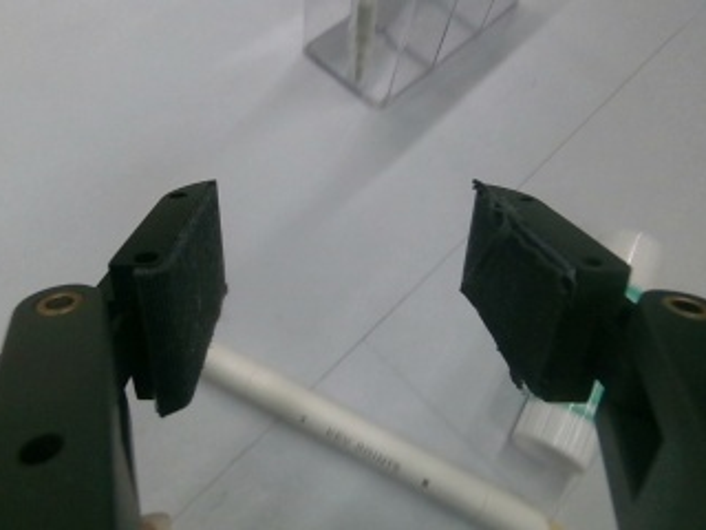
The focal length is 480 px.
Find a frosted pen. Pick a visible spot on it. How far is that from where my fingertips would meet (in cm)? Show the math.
Where the fingertips would meet: pixel (334, 244), depth ≈ 10.8 cm
Frosted pen: pixel (334, 425), depth ≈ 17.0 cm
Forward = object depth - fingertip depth = 17.0 - 10.8 = 6.2 cm
Right of the fingertips ≈ 0.3 cm
Down from the fingertips ≈ 6.2 cm
Straight-line distance = √(forward² + right² + down²) = √(6.2² + 0.3² + 6.2²) = 8.8 cm
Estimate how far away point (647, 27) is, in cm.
27.6
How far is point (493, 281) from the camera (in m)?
0.10
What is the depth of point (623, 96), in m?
0.25
